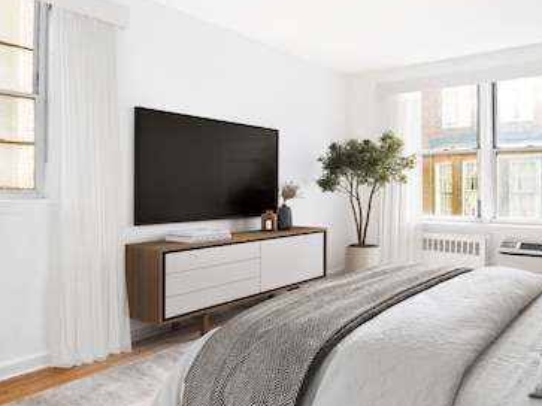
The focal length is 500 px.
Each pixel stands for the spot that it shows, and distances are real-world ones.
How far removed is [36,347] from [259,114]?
2658mm

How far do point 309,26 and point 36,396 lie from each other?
3.32m

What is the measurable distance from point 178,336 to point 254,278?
2.33ft

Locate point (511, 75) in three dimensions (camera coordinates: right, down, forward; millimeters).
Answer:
(2382, -1263, 4710)

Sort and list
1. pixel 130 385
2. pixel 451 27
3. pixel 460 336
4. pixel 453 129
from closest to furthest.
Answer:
1. pixel 460 336
2. pixel 130 385
3. pixel 451 27
4. pixel 453 129

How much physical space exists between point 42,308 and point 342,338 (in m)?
2.22

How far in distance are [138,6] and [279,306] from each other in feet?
8.56

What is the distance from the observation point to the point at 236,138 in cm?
441

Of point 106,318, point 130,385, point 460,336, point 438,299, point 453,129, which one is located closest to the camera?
point 460,336

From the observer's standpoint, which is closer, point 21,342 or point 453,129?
point 21,342

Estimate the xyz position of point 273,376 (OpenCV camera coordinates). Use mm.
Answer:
(14, 565, 1651)

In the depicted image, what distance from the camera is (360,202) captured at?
5.82 metres

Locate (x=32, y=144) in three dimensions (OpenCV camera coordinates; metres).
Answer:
(-1.50, -0.38, 3.25)

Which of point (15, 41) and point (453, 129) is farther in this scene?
point (453, 129)

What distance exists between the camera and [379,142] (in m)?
5.42

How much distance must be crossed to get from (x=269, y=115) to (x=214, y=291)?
1963mm

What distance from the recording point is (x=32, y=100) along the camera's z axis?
324cm

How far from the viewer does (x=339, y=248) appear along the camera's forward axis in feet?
19.6

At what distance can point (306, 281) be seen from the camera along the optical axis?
182 inches

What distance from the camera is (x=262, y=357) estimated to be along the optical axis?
5.69ft

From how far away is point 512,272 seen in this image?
2.57 metres

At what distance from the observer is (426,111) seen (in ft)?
18.1

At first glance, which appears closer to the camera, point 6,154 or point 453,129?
point 6,154
